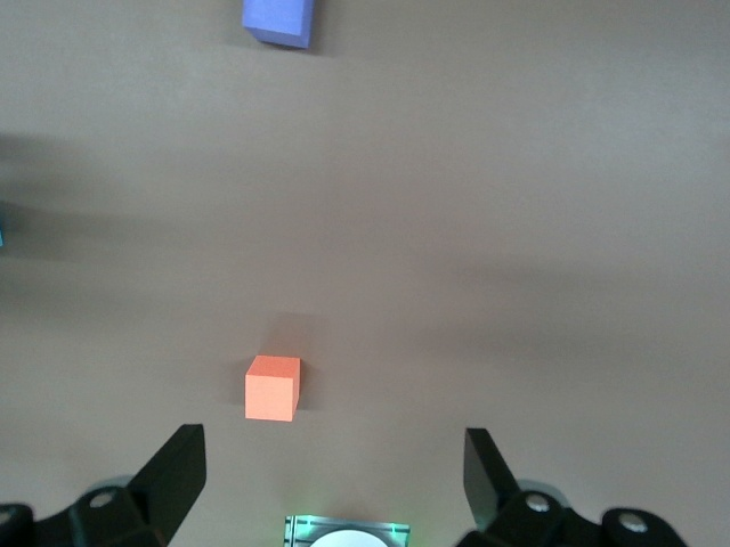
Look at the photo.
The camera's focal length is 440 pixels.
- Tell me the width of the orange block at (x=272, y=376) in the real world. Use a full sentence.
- The width of the orange block at (x=272, y=376) is 66 millimeters.
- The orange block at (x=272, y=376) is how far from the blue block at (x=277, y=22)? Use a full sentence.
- The blue block at (x=277, y=22) and the orange block at (x=272, y=376) sit about 400 millimeters from each other.
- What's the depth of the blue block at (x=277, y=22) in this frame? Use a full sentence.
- Looking through the camera, the blue block at (x=277, y=22) is about 439 millimeters away.
